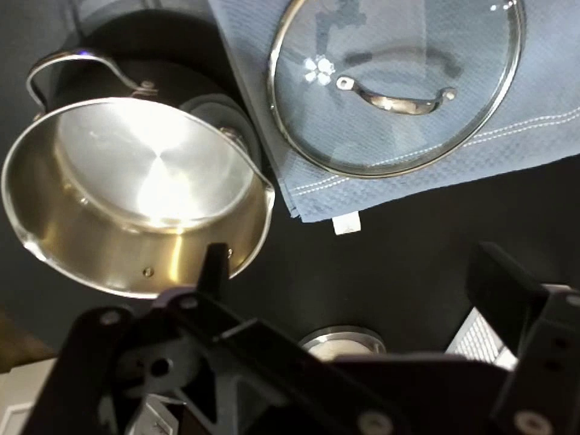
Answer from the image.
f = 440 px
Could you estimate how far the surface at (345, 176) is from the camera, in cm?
Estimated at 54.4 cm.
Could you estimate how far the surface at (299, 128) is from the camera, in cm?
Estimated at 49.9 cm.
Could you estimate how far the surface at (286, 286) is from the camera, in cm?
Estimated at 69.5 cm.
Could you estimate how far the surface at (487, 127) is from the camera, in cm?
Estimated at 52.9 cm.
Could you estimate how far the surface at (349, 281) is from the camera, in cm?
Estimated at 69.6 cm.
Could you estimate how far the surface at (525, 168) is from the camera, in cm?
Estimated at 58.0 cm.
